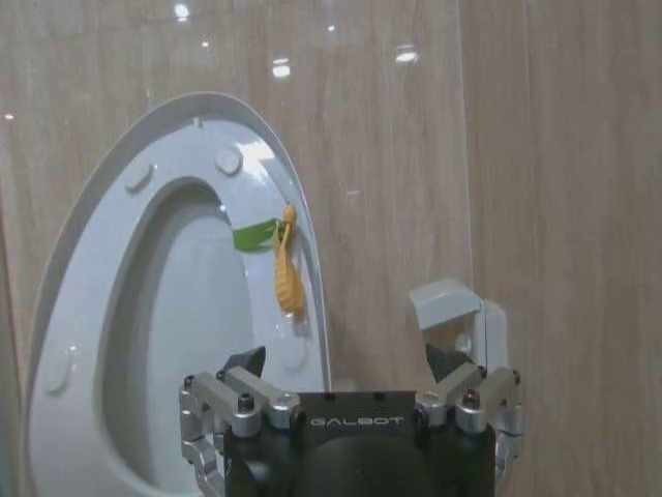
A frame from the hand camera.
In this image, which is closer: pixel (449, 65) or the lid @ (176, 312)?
The lid @ (176, 312)
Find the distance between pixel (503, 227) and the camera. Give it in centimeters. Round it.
54 centimeters
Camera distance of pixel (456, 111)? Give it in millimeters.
648 millimeters
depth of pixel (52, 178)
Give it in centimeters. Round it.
71 centimeters
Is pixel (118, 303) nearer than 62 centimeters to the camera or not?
Yes
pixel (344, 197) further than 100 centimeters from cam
No
